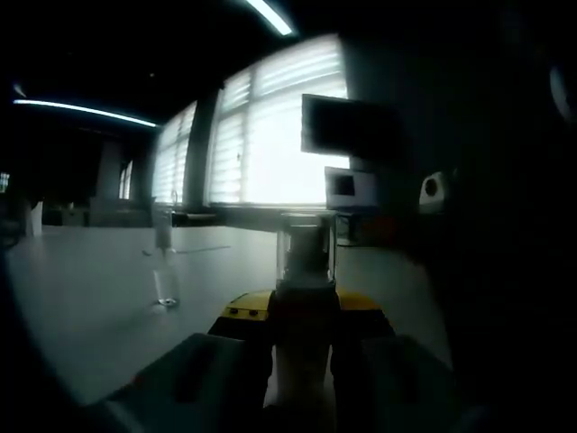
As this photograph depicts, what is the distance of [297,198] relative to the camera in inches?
61.22

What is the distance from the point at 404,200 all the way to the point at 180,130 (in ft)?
11.255

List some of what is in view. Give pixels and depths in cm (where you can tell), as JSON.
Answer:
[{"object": "pump bottle", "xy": [303, 361], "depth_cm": 8.8}, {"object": "clear cover", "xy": [306, 248]}, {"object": "dark monitor", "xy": [347, 126], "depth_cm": 98.1}]

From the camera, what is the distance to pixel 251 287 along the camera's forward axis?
0.286 metres

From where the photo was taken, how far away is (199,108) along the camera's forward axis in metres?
2.440

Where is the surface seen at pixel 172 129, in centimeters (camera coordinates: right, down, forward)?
(-237.7, -159.3, 290.7)

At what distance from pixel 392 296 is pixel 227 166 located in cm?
207.4

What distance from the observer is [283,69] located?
167.8cm

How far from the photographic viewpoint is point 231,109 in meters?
2.056

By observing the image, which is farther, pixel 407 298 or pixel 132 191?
pixel 132 191

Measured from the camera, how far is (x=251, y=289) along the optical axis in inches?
11.04

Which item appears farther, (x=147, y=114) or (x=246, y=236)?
(x=147, y=114)

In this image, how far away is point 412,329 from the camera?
146 mm

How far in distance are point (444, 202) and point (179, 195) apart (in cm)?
300.8

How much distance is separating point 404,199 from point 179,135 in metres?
3.376

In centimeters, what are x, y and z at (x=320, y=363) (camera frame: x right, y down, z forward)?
(1.5, 9.0, 8.7)

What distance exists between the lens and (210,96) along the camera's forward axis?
232.9cm

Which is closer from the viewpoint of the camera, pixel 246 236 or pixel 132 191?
pixel 246 236
